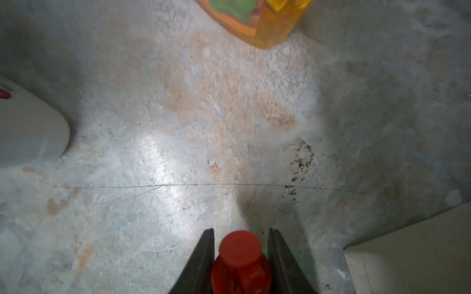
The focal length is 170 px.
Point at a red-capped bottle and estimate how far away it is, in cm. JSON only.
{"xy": [241, 273], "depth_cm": 6.7}
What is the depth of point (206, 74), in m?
0.114
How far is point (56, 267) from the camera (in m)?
0.130
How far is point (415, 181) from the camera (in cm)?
13.6
